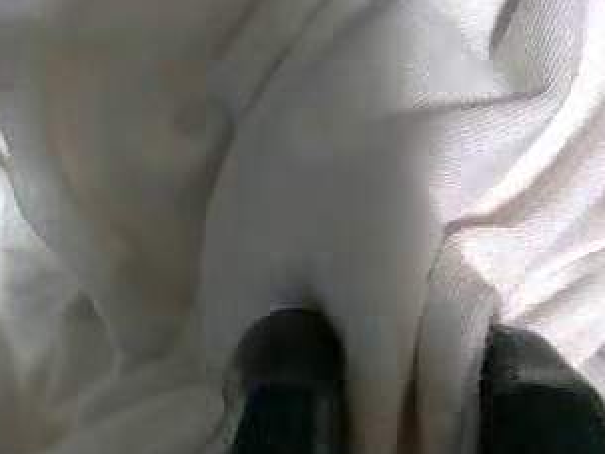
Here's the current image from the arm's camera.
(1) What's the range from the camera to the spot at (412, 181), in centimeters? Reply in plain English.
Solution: Relative to the camera, the spot at (412, 181) sits at a depth of 9.0 cm.
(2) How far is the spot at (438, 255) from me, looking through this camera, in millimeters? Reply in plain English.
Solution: The spot at (438, 255) sits 88 mm from the camera.
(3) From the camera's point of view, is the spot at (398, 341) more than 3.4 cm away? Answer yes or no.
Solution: Yes.
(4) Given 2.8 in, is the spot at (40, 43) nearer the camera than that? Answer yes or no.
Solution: No.
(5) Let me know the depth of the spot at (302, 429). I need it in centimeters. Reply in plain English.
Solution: From where the picture was taken, the spot at (302, 429) is about 6.6 cm away.
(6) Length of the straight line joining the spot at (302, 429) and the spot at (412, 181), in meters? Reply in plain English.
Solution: Measured in 3D, the distance from the spot at (302, 429) to the spot at (412, 181) is 0.035 m.
